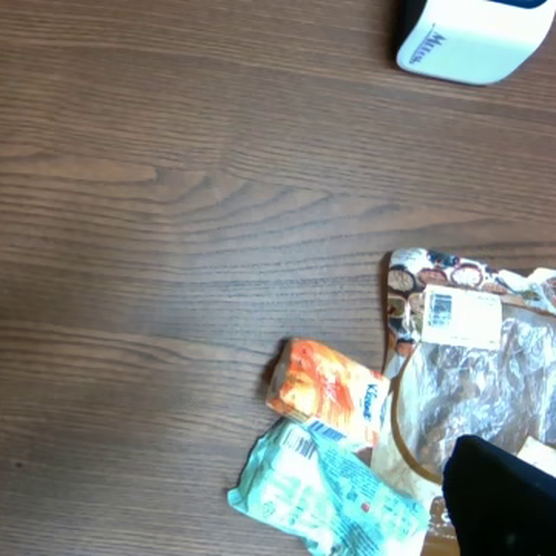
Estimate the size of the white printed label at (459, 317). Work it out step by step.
True size ≈ 4.9 cm
Edges: (426, 313), (501, 322)
Size in the image = √((501 - 426)² + (322 - 313)²) = 76 px
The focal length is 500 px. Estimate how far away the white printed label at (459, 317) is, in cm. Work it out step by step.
Distance = focal length × true size / size in the image = 500 × 4.9 / 76 = 32.2 cm
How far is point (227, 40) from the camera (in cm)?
38.0
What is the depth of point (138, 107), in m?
0.370
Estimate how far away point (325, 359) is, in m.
0.343
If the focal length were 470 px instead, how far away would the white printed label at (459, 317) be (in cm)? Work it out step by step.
Distance = focal length × true size / size in the image = 470 × 4.9 / 76 = 30.3 cm
